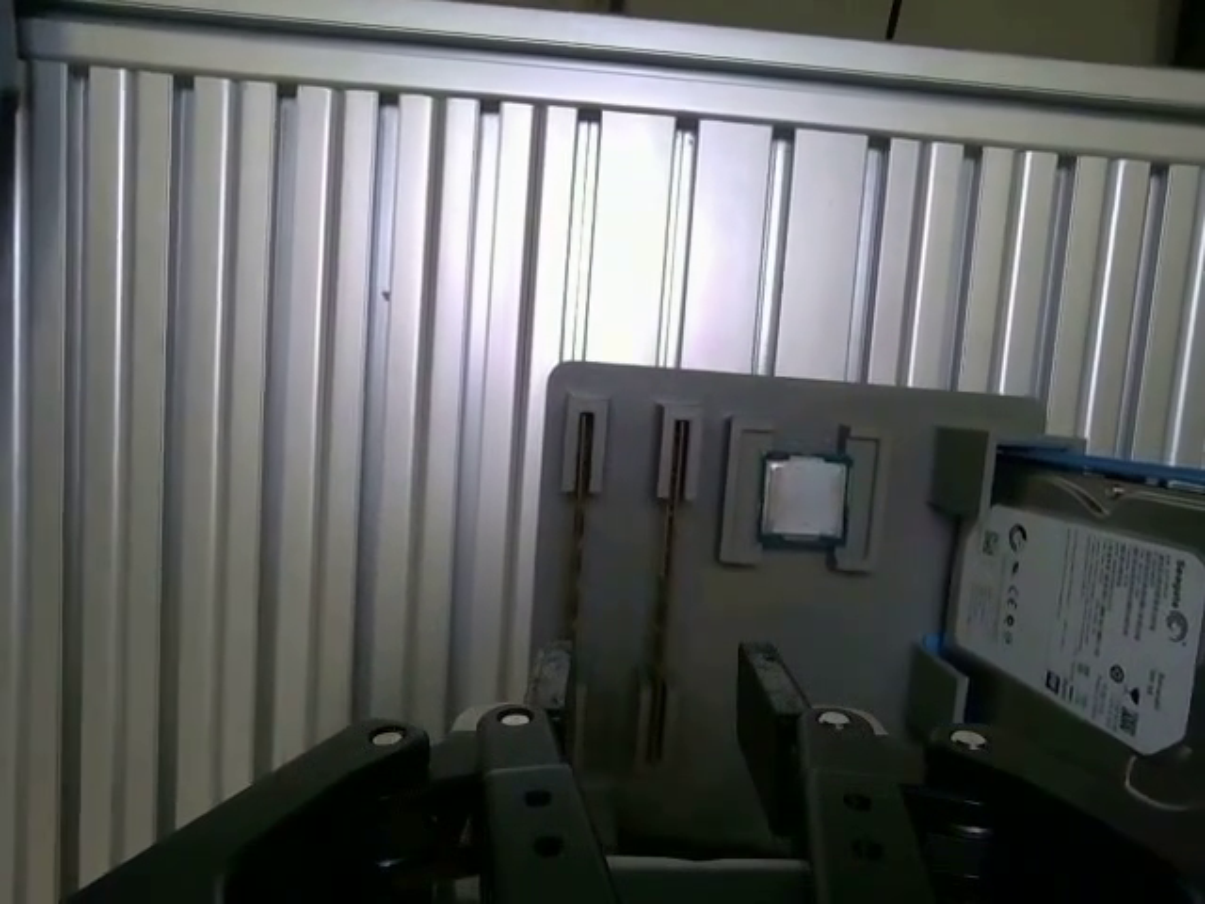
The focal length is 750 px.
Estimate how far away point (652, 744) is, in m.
0.291
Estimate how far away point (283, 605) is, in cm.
30.7
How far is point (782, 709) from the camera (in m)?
0.121
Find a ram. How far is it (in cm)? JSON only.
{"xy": [671, 565], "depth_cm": 29.8}
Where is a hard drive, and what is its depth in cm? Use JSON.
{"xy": [1074, 622], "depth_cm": 23.1}
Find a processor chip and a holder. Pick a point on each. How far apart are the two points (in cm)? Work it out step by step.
Processor chip: at (803, 501), depth ≈ 29.1 cm
Holder: at (904, 622), depth ≈ 30.7 cm
Offset in the image plane ≈ 6.9 cm
Depth offset = 30.7 - 29.1 = 1.6 cm
Distance = sqrt(offset in the image plane^2 + depth offset^2) = sqrt(6.9^2 + 1.6^2) = 7.1 cm
